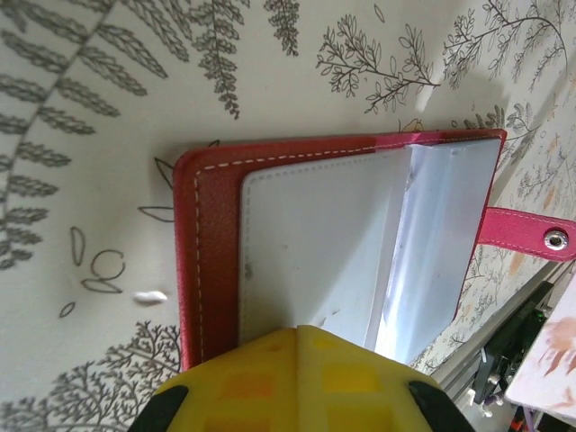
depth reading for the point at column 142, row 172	6.2 cm
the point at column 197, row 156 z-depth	6.3 cm
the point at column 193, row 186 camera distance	6.3 cm
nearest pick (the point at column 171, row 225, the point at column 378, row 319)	the point at column 171, row 225
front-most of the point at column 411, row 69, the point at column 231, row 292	the point at column 231, row 292
